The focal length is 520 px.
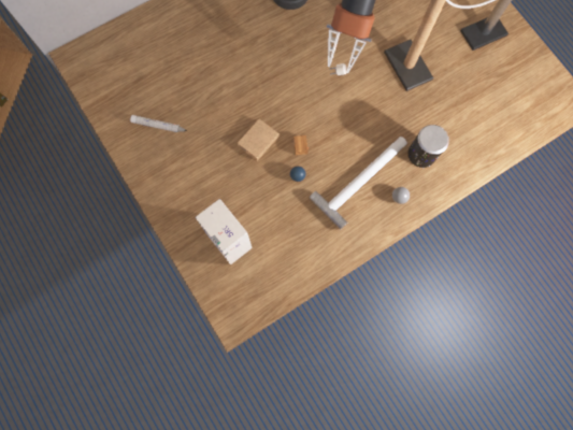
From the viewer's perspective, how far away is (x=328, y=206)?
1.262 m

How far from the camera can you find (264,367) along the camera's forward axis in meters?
1.829

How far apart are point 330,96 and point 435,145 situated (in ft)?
1.034

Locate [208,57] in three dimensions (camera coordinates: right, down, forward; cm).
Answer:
(-20.8, -41.8, 138.5)

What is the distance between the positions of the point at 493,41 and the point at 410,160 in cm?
42.6

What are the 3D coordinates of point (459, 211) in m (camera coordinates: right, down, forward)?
(0.662, -0.014, 1.973)

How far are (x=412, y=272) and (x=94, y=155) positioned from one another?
4.221 ft

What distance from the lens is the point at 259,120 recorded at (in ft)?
4.331

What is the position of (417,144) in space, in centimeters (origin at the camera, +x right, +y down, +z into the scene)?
(31.2, -16.7, 123.0)

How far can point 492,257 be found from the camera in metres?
1.931

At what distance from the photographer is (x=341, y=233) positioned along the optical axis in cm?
127.3

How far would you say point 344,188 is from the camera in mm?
1281

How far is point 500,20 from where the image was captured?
1405mm

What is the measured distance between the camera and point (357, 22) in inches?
44.74

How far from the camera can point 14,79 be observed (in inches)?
81.93

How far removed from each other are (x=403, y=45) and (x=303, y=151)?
407 mm
